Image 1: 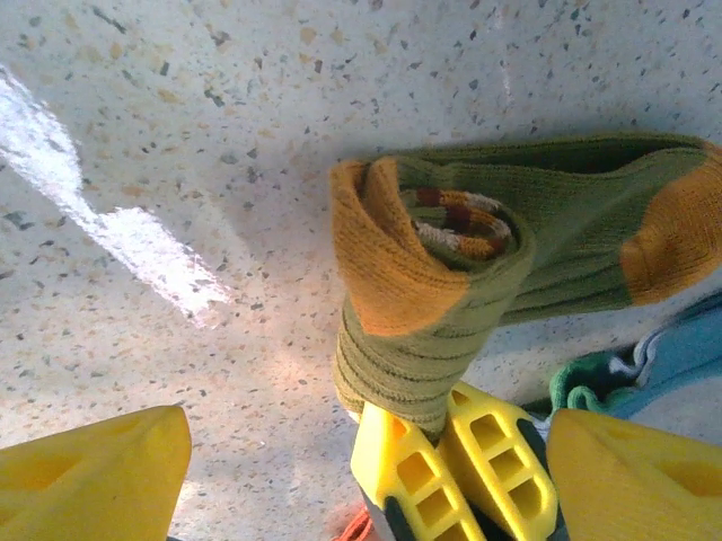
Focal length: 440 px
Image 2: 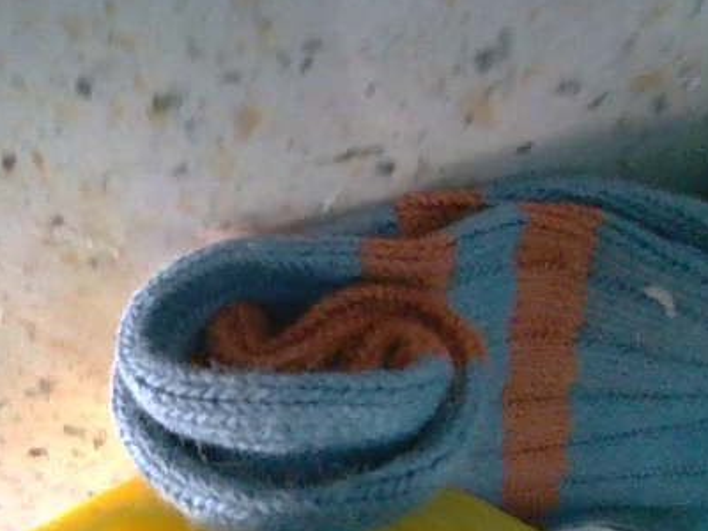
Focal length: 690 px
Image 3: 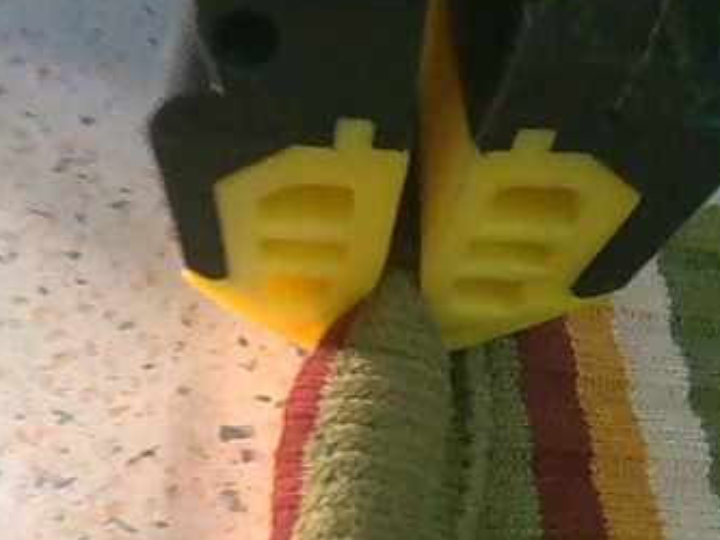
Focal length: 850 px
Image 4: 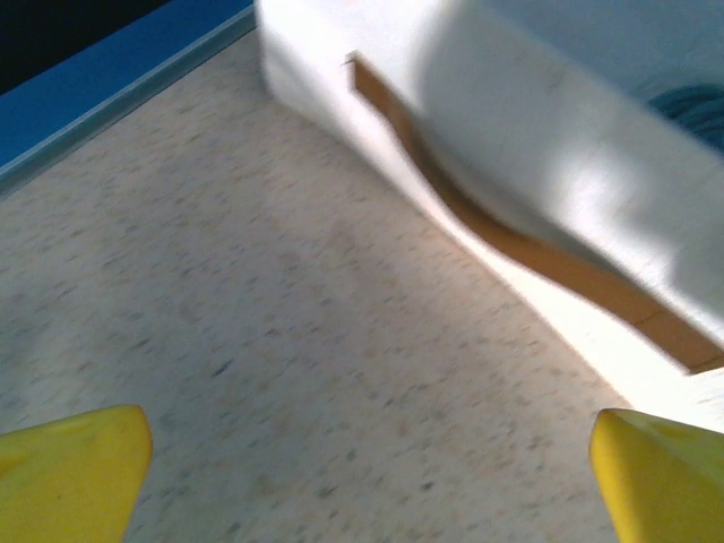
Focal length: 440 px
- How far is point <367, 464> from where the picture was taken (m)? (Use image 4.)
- 0.155 metres.
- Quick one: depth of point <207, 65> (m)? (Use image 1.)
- 0.098 metres.
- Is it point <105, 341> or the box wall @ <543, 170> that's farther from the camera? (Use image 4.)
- Point <105, 341>.
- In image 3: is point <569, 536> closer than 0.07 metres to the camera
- No.
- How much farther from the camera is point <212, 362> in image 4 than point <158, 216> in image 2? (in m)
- 0.096 metres.
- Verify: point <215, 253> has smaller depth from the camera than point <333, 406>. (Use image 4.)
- No.
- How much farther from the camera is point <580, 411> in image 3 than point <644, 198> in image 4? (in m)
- 0.029 metres.
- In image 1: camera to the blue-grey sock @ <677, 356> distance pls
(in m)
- 0.256 metres.
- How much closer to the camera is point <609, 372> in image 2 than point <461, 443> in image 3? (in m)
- 0.038 metres.
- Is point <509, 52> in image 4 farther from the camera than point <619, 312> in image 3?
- No.
